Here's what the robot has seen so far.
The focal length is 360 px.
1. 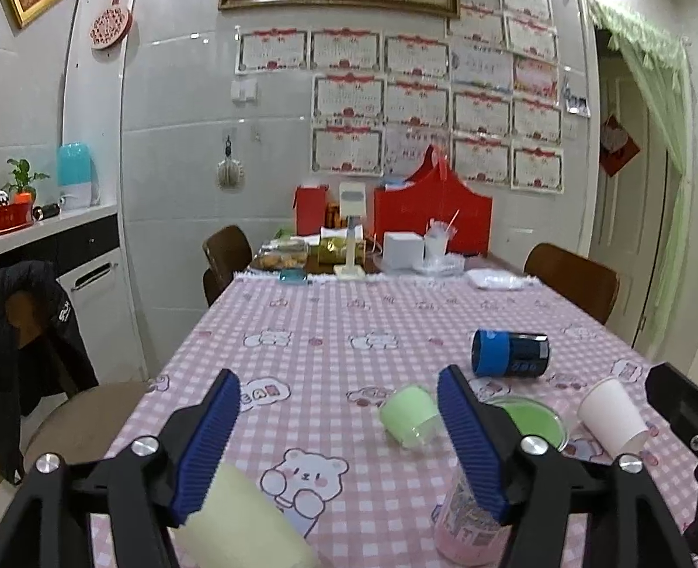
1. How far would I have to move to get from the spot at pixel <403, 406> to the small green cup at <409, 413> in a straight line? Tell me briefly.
Somewhere around 12 millimeters.
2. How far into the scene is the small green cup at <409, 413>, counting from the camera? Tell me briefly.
Approximately 339 millimeters.
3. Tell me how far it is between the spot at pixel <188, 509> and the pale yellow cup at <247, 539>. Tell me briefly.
That's roughly 158 millimeters.
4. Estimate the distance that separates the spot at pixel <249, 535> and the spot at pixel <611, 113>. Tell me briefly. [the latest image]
Around 2712 millimeters, point to point.
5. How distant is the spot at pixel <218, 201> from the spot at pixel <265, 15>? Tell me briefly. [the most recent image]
Looks like 789 millimeters.
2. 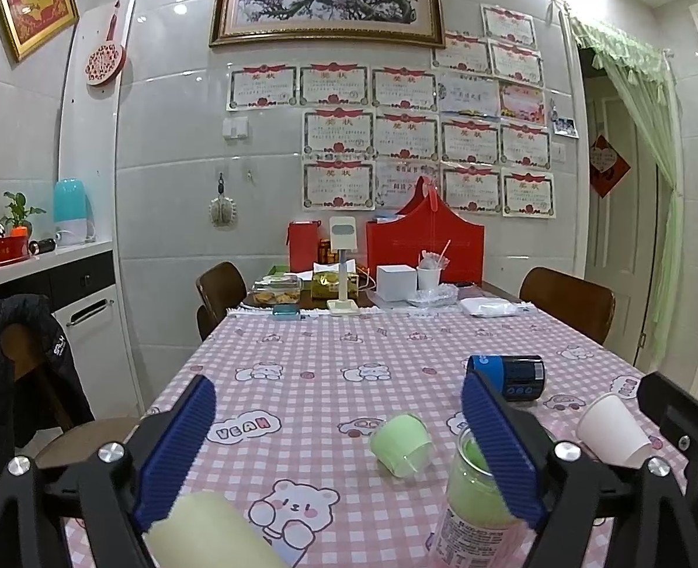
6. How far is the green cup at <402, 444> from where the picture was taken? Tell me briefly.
It's roughly 322 millimeters from the lens.
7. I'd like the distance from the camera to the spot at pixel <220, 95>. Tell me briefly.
1228 millimeters, roughly.
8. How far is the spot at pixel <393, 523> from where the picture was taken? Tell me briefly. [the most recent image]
I'd say 269 millimeters.
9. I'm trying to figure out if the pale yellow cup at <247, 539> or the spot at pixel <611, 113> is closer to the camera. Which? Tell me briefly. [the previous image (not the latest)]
That's the pale yellow cup at <247, 539>.
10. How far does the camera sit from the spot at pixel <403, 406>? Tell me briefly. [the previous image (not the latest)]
Looks like 346 millimeters.
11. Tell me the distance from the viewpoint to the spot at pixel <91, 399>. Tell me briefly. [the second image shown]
Roughly 1083 millimeters.
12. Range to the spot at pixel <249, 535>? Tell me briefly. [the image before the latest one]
Estimated at 178 millimeters.
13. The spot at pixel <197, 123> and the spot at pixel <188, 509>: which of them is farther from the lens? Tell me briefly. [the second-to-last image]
Looks like the spot at pixel <197, 123>.
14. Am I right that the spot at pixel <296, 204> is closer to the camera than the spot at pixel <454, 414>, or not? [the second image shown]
No
